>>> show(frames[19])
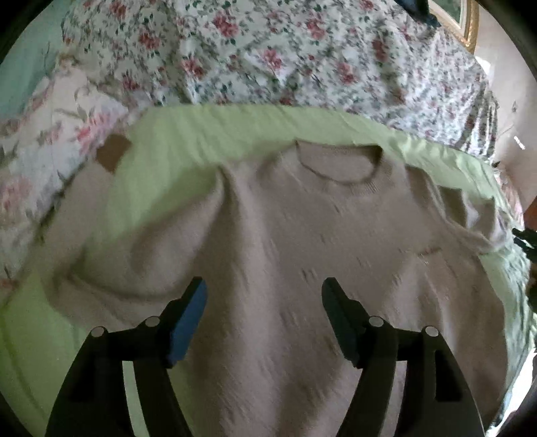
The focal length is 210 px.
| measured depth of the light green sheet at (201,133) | 283 mm |
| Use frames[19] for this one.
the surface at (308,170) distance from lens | 268 mm |
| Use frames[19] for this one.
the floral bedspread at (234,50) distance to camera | 248 mm |
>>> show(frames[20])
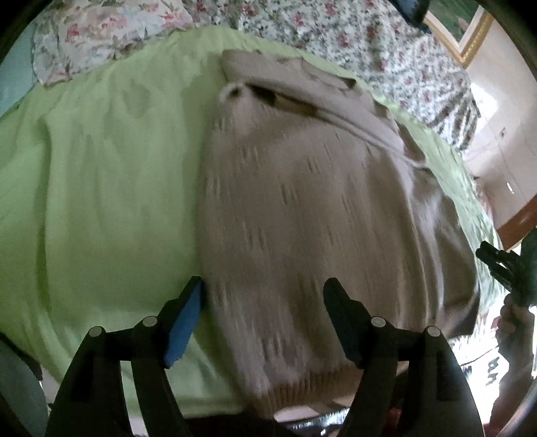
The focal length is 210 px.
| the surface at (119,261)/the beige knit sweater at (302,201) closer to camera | the surface at (119,261) |
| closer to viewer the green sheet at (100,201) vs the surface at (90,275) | the surface at (90,275) |
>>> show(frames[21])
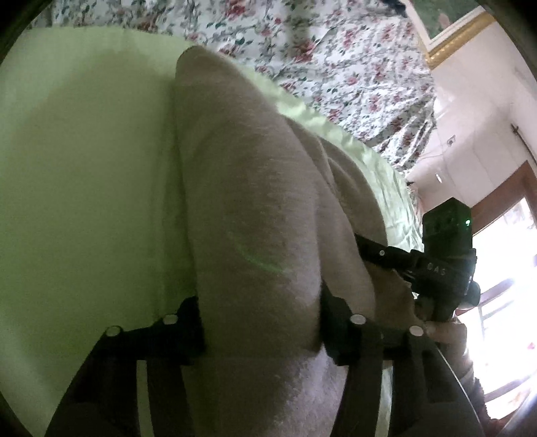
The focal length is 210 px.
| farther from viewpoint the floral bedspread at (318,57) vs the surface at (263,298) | the floral bedspread at (318,57) |
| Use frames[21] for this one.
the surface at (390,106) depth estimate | 435 mm |
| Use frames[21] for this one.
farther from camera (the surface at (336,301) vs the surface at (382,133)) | the surface at (382,133) |
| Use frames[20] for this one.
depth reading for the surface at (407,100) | 523 mm |
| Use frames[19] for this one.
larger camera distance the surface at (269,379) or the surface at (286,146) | the surface at (286,146) |
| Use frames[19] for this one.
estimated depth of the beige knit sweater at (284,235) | 212 mm |
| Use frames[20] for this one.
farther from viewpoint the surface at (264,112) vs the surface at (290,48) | the surface at (290,48) |
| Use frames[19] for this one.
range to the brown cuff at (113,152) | 234 mm |
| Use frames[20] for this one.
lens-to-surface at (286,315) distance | 116 mm |
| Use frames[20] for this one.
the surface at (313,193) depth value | 167 mm |
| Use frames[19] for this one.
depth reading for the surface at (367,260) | 210 mm |
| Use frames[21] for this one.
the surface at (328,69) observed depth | 296 mm |
